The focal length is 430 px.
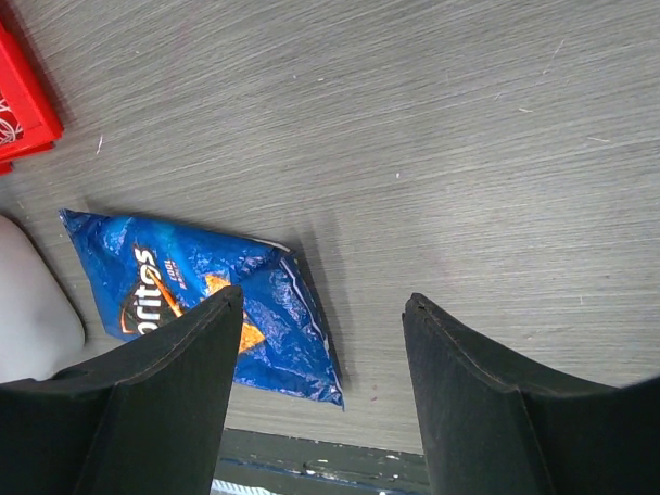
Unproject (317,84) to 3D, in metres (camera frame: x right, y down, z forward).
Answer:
(-0.009, -0.122, 0.316)

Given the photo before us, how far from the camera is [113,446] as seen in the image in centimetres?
6.2

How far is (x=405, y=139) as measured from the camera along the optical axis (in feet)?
1.009

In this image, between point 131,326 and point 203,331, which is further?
point 131,326

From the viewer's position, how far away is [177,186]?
16.16 inches

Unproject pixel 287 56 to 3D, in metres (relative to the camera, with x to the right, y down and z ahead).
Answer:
(-0.032, -0.142, 0.316)

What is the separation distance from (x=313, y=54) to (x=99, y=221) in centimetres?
28.9

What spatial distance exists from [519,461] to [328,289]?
0.330 metres

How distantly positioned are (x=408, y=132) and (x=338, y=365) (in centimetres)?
23.8

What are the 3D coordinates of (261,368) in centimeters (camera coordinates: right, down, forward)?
(-7.1, 12.5, 43.9)

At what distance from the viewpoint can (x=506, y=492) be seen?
70 millimetres

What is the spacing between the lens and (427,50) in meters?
0.278

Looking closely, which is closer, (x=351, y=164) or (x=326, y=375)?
(x=351, y=164)

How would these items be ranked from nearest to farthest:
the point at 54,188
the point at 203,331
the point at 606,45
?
the point at 203,331, the point at 606,45, the point at 54,188

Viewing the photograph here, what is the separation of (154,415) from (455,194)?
273 millimetres

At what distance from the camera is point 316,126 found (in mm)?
330

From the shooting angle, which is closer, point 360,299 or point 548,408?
point 548,408

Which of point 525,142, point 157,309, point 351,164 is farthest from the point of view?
point 157,309

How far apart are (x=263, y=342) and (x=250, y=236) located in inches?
4.35

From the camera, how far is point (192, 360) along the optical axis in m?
0.096

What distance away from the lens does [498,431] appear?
0.067 metres

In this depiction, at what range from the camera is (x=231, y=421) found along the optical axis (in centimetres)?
53.8

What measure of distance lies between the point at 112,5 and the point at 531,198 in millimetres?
371
